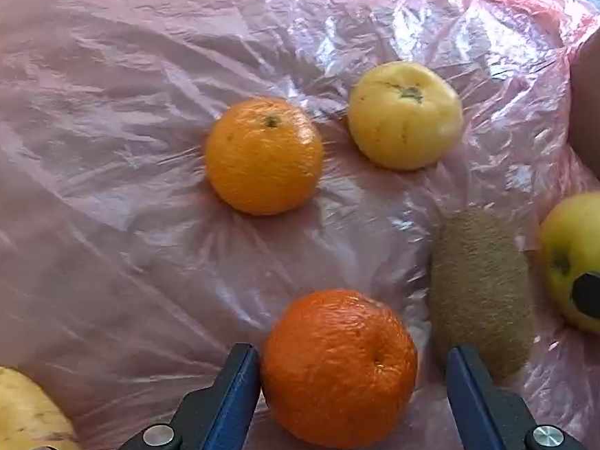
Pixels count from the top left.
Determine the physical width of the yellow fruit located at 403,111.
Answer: The physical width of the yellow fruit located at 403,111 comes out to 2.0 inches.
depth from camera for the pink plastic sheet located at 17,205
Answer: Looking through the camera, the pink plastic sheet is about 4.6 inches away.
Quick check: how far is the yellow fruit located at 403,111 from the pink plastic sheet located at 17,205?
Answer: The real-world distance between the yellow fruit located at 403,111 and the pink plastic sheet located at 17,205 is approximately 6.1 inches.
